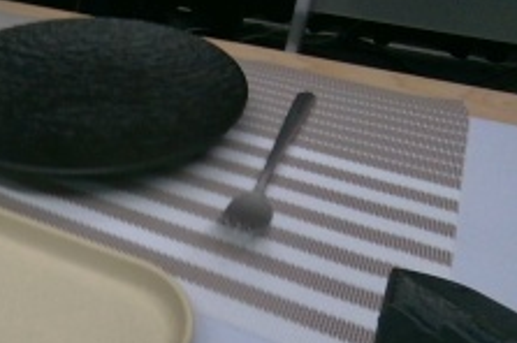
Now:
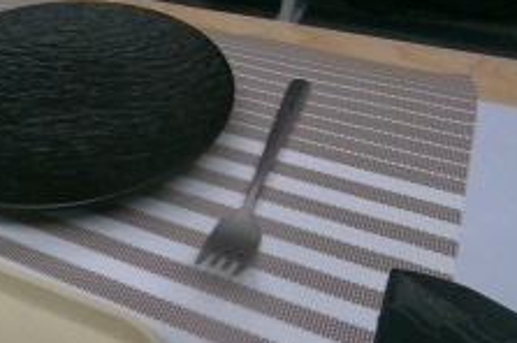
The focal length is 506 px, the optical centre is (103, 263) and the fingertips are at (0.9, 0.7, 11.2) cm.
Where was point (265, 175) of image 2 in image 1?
[275, 165]
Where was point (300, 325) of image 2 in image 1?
[310, 286]
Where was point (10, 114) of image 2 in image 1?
[38, 105]
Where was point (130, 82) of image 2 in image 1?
[151, 84]
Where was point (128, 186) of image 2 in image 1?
[148, 159]
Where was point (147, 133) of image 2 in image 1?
[165, 124]
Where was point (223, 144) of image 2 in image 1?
[236, 139]
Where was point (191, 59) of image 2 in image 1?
[207, 66]
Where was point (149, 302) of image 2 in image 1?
[168, 262]
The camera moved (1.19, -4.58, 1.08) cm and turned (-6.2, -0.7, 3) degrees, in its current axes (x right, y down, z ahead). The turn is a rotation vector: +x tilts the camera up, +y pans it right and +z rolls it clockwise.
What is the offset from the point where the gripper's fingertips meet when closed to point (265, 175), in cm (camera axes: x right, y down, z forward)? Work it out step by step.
Match in image 1: (275, 165)
Lens distortion: small
Corrected for the turn = (275, 165) rotated by (6.2, 0.7, -3) degrees = (280, 97)
Parallax in y = 97 − 175 = -78 px
Pixels from centre = 97 − 263 = -166 px
Depth = (focal length × move down − pixels from centre × move ahead) / parallax = (506 × (-4.58) − (-166) × 1.08) / (-78) = (-2317.48 − (-179.28)) / (-78) = -2138.2 / (-78) = 27.4 cm
Right of the camera = (x − centre x) × depth / focal length = (265 − 103) × 27.4 / 506 = 8.8 cm
Down from the camera = (y − centre y) × depth / focal length = (175 − 263) × 27.4 / 506 = -4.8 cm
Offset = (right, down, depth) − fingertips = (8.8, -4.8, 27.4) − (0.9, 0.7, 11.2) = (7.9, -5.5, 16.2) cm
Would the fingertips close on that exact spot? no
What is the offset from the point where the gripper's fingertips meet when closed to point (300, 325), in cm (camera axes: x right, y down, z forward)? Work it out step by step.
Match in image 1: (310, 286)
Lens distortion: small
Corrected for the turn = (310, 286) rotated by (6.2, 0.7, -3) degrees = (317, 220)
Parallax in y = 220 − 325 = -105 px
Pixels from centre = 220 − 263 = -43 px
Depth = (focal length × move down − pixels from centre × move ahead) / parallax = (506 × (-4.58) − (-43) × 1.08) / (-105) = (-2317.48 − (-46.44)) / (-105) = -2271.04 / (-105) = 21.6 cm
Right of the camera = (x − centre x) × depth / focal length = (300 − 103) × 21.6 / 506 = 8.4 cm
Down from the camera = (y − centre y) × depth / focal length = (325 − 263) × 21.6 / 506 = 2.6 cm
Offset = (right, down, depth) − fingertips = (8.4, 2.6, 21.6) − (0.9, 0.7, 11.2) = (7.5, 1.9, 10.4) cm
Would the fingertips close on that exact spot? no
